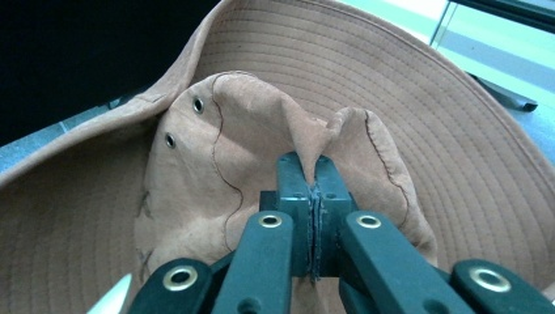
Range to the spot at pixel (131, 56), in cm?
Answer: 133.3cm
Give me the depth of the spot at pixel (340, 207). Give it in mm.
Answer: 81mm
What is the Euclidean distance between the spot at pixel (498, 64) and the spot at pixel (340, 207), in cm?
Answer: 151.2cm
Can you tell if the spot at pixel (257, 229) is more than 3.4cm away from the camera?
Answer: Yes
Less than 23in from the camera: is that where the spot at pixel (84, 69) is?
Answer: No
